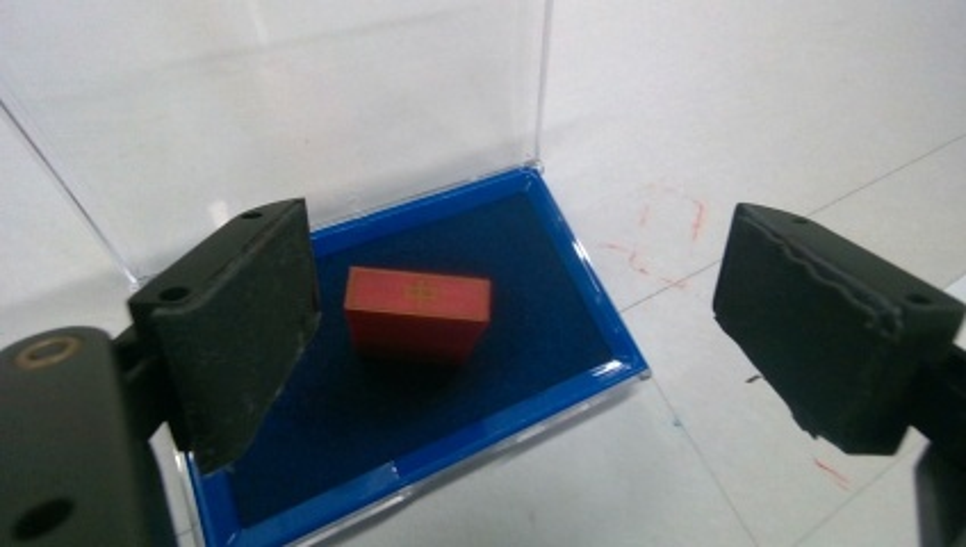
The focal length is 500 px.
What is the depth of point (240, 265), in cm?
7.6
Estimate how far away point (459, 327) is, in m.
0.13
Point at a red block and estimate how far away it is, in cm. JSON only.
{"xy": [415, 311], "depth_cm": 12.6}
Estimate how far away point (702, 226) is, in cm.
20.6
